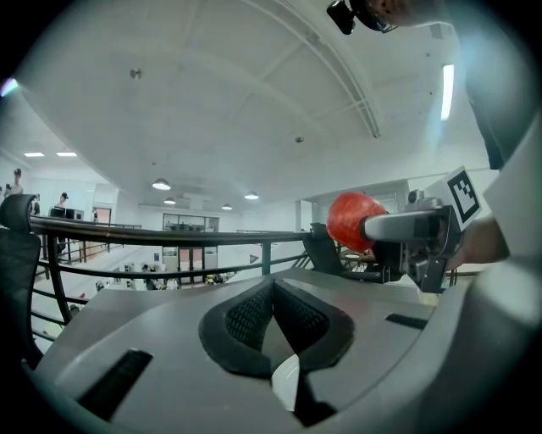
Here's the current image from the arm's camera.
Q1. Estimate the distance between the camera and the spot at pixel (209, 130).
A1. approx. 277 centimetres

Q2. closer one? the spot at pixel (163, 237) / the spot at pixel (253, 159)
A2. the spot at pixel (163, 237)

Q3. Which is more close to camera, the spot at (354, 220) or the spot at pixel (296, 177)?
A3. the spot at (354, 220)

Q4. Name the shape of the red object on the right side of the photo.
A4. Rounded, roughly ball-like

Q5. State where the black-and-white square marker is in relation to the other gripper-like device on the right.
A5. The marker is attached to the end of the device, on its right side.

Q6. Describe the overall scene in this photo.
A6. A fisheye view from a gripper shows a bright indoor space with a white ceiling and several lights. A dark railing runs across the middle, with more of the room and some people visible beyond it. On the right, a red object is next to a grey device that carries a black-and-white marker.

